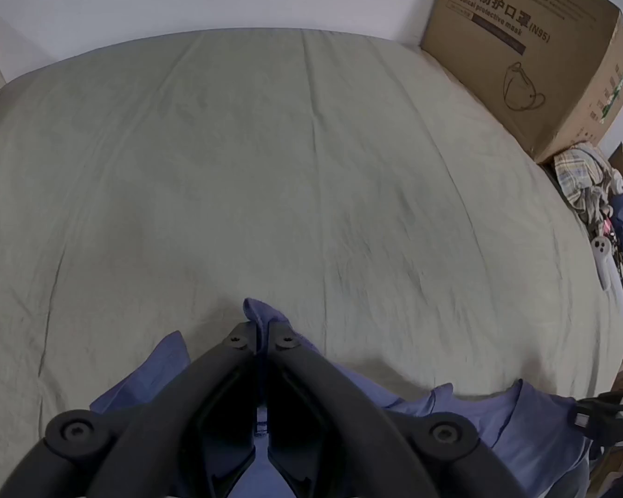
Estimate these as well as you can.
**Question:** What is the depth value of the point at 409,218? Answer in a sentence.
**Answer:** Its depth is about 309 mm.

**Question:** If I'm looking through this camera, how far away is the point at 91,290? Tell me briefly.
**Answer:** Maybe 190 mm.

**Question:** For this image, is the camera closer to the point at 96,59 or not, when compared with the point at 347,314? (yes/no)
**Answer:** no

